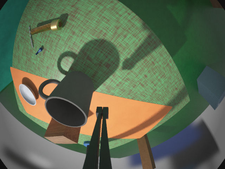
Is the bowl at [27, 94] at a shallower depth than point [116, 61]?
No.
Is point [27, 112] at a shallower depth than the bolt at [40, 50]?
No.
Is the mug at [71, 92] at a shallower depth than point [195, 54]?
Yes.
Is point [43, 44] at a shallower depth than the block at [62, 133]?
Yes.
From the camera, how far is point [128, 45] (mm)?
Approximately 158 mm.
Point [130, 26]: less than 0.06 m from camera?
No.
